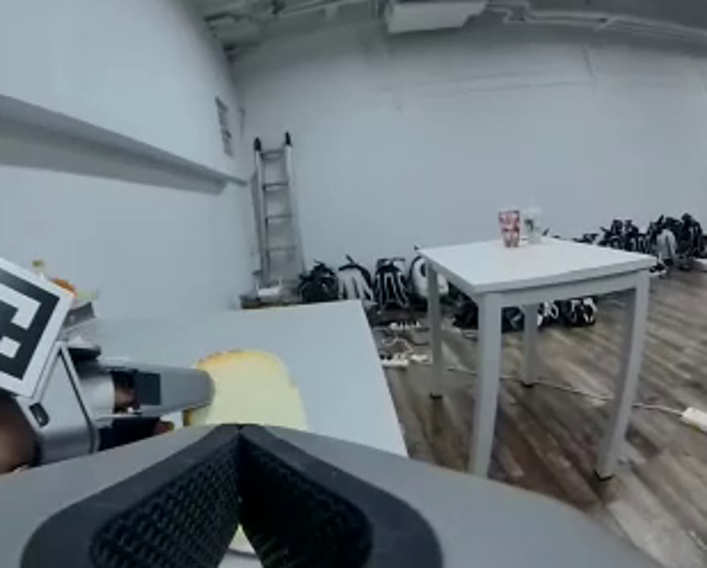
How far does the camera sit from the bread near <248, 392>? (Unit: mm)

241 millimeters

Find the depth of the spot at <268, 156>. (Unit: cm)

352.2 centimeters

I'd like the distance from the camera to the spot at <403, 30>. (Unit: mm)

3282 millimeters

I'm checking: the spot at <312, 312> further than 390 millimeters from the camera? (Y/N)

Y

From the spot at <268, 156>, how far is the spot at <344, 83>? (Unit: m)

1.155 meters

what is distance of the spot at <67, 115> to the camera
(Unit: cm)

79.3 centimeters

